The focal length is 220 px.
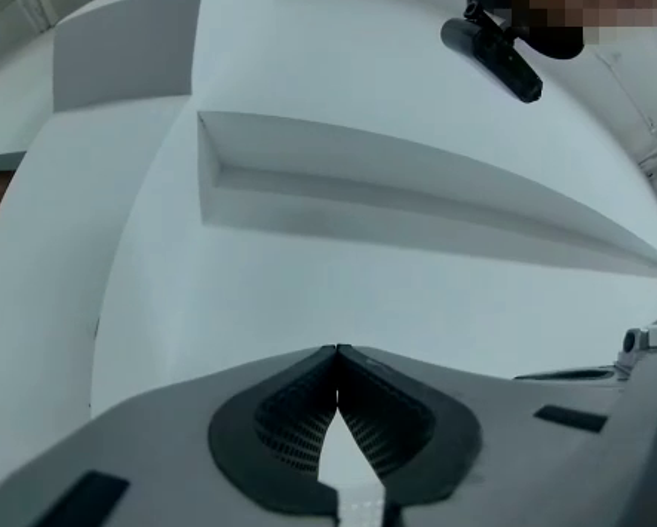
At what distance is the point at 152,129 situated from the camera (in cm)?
24.5

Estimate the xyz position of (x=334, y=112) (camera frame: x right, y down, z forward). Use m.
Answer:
(0.010, -0.260, 0.334)

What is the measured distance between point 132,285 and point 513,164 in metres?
0.73

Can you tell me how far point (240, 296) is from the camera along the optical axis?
0.39 meters

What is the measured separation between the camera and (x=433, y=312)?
437 mm

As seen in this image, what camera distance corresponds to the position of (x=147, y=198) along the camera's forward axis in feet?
0.78

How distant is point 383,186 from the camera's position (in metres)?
0.49

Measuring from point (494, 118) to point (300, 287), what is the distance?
0.64 metres

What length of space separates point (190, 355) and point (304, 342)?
20.2 centimetres

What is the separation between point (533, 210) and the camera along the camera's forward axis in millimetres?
507

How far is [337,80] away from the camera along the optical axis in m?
0.36

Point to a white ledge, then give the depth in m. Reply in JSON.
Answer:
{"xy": [417, 196], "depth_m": 0.500}

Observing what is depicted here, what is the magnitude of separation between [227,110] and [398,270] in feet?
1.43

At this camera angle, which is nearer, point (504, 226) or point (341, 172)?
point (341, 172)

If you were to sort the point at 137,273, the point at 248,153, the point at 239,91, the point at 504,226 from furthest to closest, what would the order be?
1. the point at 504,226
2. the point at 248,153
3. the point at 239,91
4. the point at 137,273

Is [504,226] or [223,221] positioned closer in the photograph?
[223,221]

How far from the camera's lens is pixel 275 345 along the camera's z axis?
376 mm

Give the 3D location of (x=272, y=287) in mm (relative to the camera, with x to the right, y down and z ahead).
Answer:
(-102, 44, 399)
